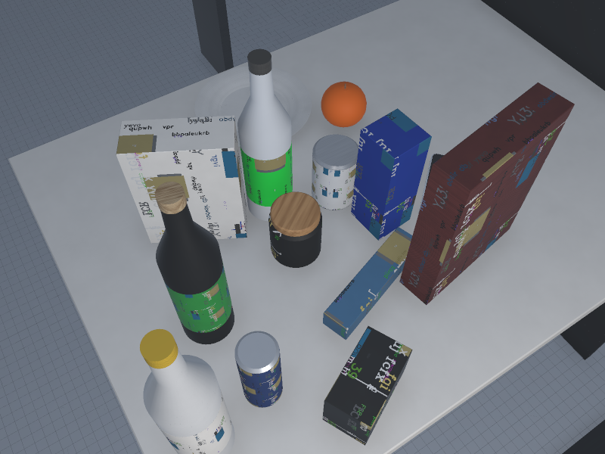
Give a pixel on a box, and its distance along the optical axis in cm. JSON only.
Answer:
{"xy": [481, 189], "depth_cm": 65.3}

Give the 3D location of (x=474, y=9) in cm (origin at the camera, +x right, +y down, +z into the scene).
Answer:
(38.1, -48.1, 126.6)

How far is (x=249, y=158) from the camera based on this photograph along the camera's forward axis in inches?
32.38

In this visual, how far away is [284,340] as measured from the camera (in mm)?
820

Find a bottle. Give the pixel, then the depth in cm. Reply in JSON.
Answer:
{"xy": [193, 269], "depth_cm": 65.8}

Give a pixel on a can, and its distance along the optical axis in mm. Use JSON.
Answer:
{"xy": [259, 368], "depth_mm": 657}

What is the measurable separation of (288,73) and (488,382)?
676 mm

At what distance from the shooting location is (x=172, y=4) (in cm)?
245.5

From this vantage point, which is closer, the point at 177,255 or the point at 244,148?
the point at 177,255

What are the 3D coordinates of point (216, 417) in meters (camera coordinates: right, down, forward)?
(-0.092, 0.203, 0.611)

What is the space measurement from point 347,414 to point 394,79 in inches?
27.57

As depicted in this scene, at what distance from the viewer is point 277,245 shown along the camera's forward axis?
84.7 cm

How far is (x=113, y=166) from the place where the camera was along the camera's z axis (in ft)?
3.30

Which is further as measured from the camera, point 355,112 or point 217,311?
point 355,112

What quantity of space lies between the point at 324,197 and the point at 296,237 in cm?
13.1

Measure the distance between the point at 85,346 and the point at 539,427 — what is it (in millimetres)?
1210

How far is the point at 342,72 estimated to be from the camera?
1.15 meters

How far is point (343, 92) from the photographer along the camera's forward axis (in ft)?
3.29

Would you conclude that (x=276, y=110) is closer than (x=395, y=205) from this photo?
Yes

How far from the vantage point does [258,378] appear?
67.1 cm
